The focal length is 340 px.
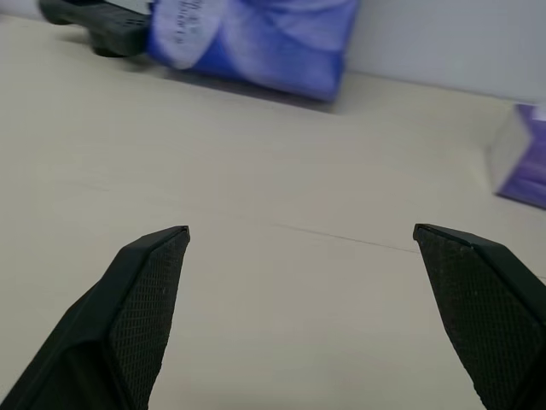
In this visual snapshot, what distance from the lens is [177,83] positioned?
440 millimetres

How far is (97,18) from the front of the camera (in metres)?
0.397

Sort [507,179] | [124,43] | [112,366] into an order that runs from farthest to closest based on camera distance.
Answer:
[124,43] → [507,179] → [112,366]

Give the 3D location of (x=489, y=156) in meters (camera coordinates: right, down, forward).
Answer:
(0.234, -0.052, 0.357)

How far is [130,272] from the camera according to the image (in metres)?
0.069

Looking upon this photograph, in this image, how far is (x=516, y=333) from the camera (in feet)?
0.205

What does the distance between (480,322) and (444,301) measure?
0.048 ft

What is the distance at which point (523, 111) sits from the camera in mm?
302

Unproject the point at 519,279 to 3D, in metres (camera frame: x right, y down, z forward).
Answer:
(0.049, 0.015, 0.066)

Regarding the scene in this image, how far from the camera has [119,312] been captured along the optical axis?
0.199ft

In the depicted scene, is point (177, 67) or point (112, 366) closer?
point (112, 366)

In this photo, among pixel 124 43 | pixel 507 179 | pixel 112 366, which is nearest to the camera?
pixel 112 366

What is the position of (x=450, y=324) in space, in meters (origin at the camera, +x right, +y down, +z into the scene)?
(0.045, 0.030, 0.084)

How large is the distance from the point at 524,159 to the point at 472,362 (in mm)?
264

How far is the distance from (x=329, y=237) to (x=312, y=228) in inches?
0.58

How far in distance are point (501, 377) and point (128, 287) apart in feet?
0.247

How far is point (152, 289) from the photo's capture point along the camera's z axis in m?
0.074

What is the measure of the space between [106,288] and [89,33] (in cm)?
47.5

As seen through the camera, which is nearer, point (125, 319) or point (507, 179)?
point (125, 319)

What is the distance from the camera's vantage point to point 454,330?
0.082m

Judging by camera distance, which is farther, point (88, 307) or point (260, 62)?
point (260, 62)

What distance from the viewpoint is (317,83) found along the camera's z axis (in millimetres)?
379
